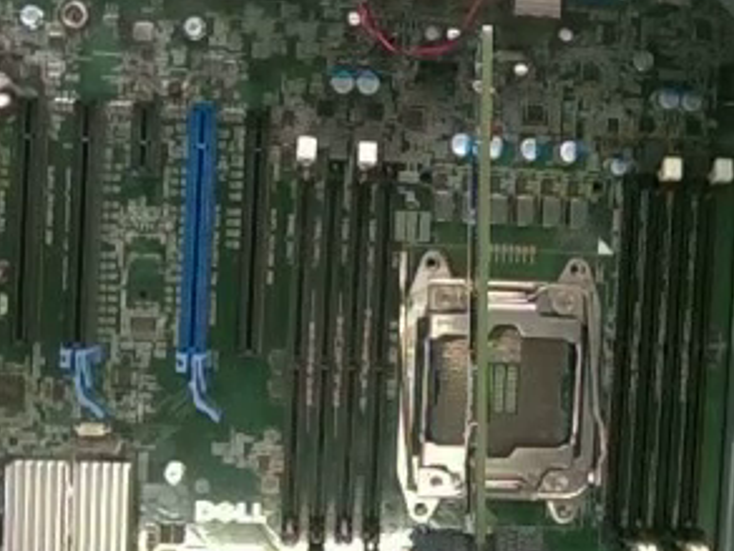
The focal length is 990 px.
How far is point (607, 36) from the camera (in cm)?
38.3
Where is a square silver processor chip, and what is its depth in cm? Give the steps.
Pixel: (66, 506)
Endpoints: (6, 520), (129, 520)
Size in the image = 129 - 6 = 123 px
Physical size ≈ 4.4 cm
Depth = focal length · physical size / size in the image = 990 · 4.4 / 123 = 35.4 cm
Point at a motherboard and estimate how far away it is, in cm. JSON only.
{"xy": [204, 242], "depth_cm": 35.9}
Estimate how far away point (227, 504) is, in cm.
37.2
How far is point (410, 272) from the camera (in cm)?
37.6
